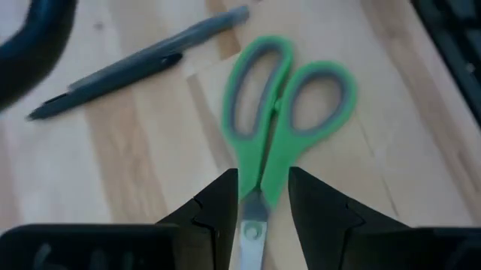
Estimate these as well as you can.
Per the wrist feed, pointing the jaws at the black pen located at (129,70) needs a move up.
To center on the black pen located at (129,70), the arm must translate left.
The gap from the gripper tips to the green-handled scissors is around 3 centimetres.
